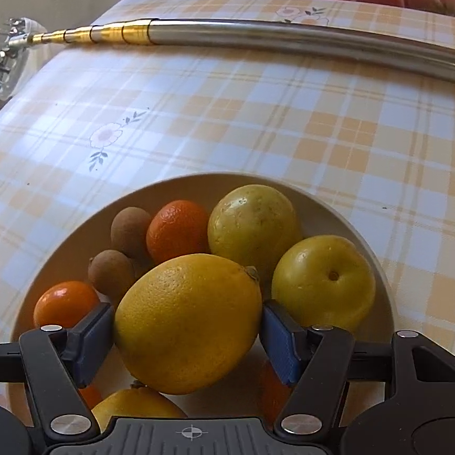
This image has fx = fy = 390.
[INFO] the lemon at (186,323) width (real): 5.1 cm.
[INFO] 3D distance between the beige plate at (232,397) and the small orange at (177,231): 8.6 cm.
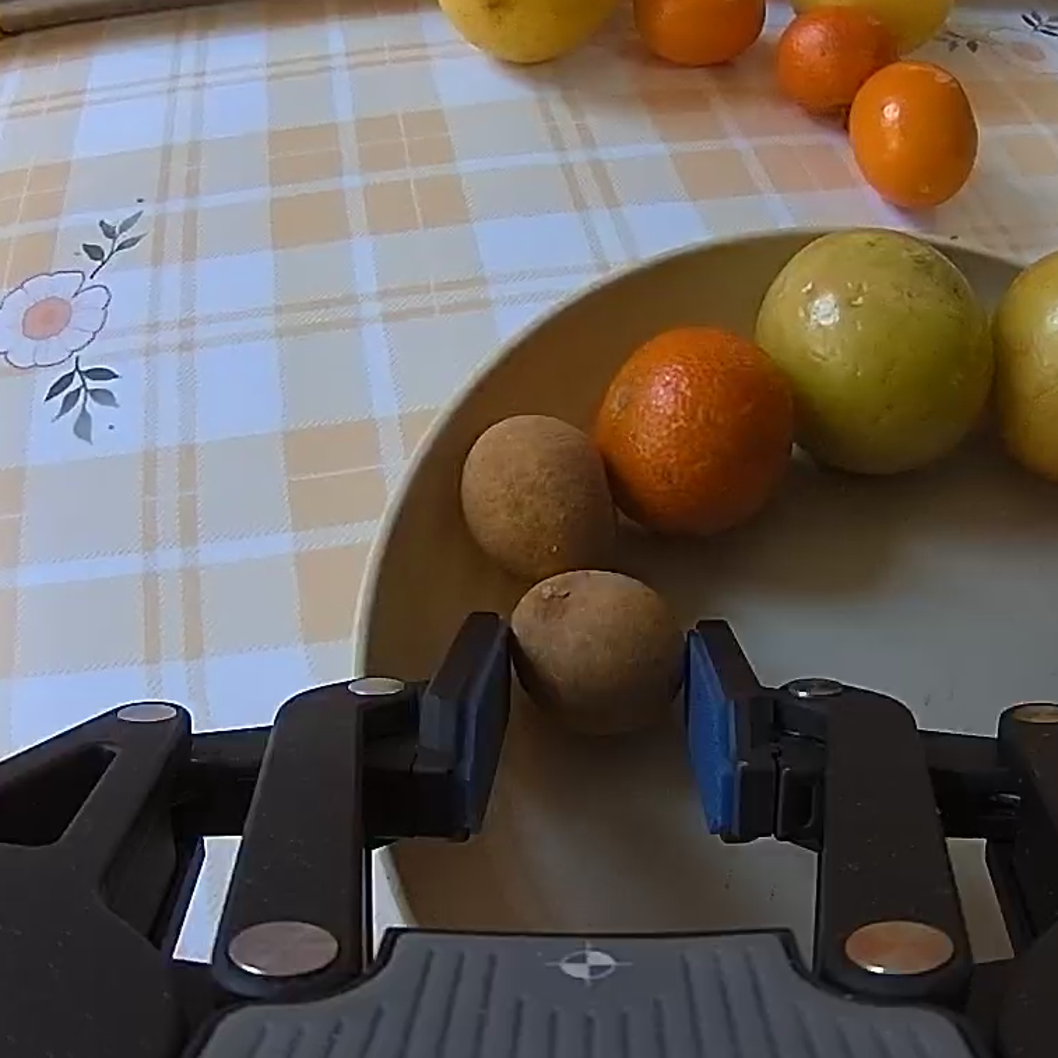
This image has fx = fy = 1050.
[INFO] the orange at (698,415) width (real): 3.4 cm.
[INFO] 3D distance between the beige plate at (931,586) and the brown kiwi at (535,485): 8.0 cm.
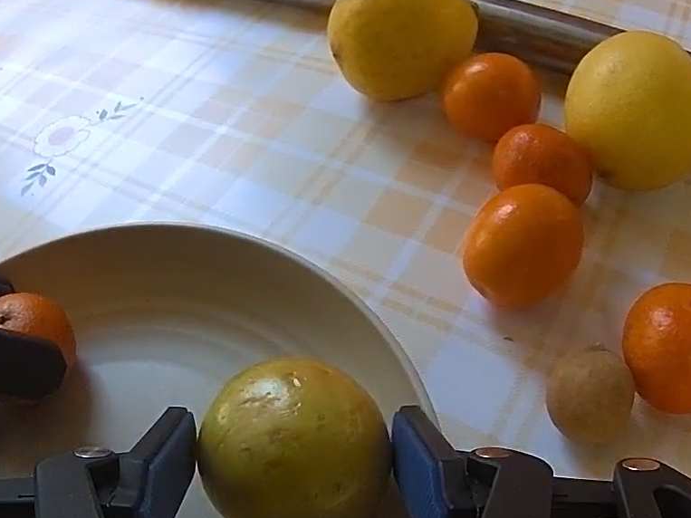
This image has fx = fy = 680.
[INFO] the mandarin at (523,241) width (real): 3.4 cm.
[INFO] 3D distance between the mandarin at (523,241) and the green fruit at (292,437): 10.3 cm.
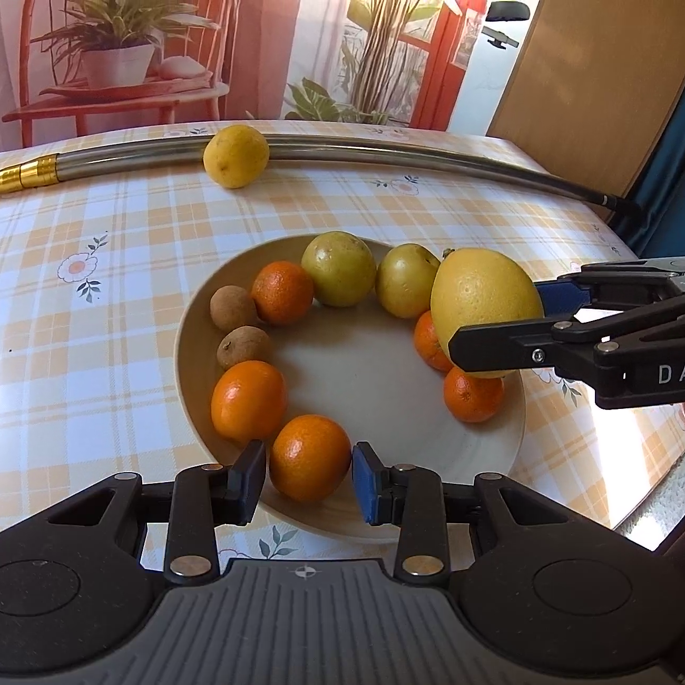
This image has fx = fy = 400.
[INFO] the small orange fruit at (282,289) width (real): 3.5 cm.
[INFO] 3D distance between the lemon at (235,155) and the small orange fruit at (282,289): 15.5 cm.
